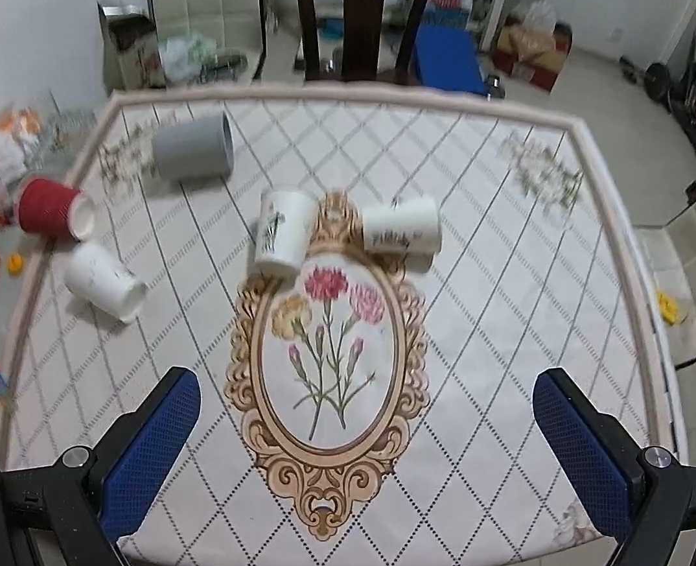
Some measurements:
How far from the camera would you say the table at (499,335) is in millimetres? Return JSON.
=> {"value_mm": 447}
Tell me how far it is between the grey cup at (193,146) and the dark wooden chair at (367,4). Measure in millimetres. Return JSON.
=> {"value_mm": 880}
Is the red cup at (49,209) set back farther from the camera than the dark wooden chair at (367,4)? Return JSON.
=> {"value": false}
